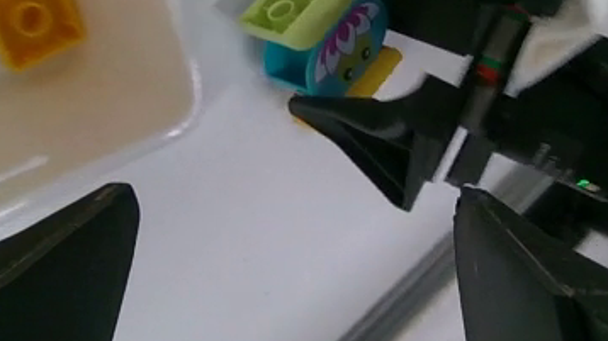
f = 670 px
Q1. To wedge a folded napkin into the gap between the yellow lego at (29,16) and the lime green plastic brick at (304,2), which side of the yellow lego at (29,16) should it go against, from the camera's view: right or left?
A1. right

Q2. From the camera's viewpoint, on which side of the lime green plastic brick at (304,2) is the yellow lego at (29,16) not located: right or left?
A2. right

